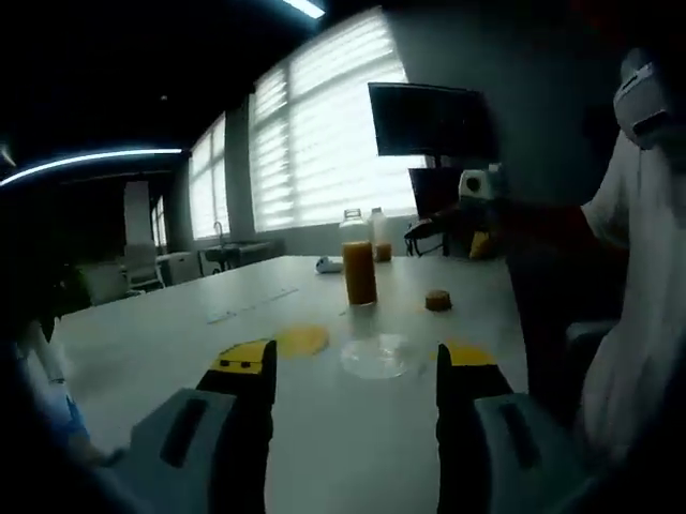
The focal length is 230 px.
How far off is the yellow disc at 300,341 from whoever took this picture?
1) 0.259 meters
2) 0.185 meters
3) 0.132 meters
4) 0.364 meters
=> 4
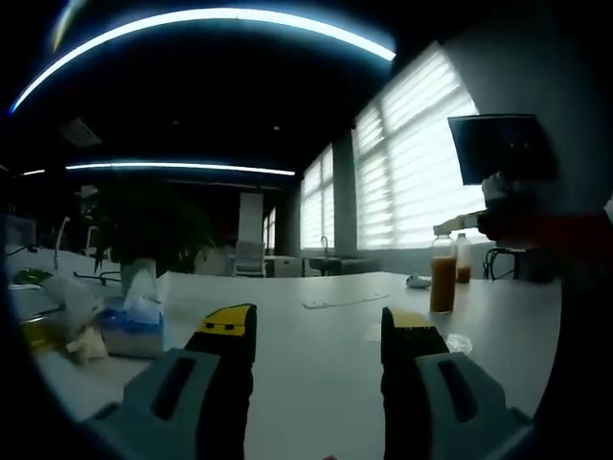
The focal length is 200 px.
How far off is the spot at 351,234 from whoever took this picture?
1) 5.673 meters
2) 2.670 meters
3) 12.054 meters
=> 2
